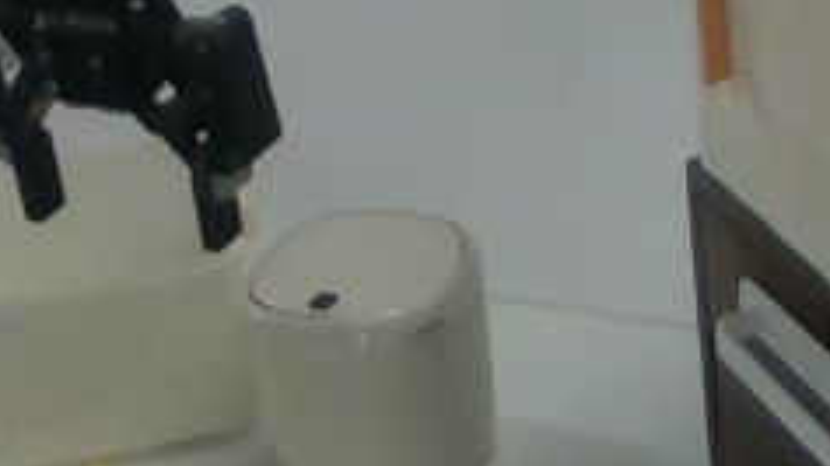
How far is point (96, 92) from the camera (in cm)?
86.8
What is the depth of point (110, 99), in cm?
86.7
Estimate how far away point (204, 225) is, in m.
0.883
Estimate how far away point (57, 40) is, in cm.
86.1
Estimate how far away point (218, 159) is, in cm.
86.4
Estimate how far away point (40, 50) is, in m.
0.857
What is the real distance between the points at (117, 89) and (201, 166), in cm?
4.5
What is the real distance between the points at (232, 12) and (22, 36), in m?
0.094
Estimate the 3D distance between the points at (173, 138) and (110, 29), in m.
0.050
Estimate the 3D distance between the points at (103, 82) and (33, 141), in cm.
7.7
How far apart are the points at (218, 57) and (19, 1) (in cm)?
8.0
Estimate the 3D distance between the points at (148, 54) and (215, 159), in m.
0.050
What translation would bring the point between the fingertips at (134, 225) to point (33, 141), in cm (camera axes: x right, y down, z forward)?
-4.3, -3.6, -0.2
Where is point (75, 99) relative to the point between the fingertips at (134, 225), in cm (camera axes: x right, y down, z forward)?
-1.8, -4.8, -4.1
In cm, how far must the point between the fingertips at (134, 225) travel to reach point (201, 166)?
6.7
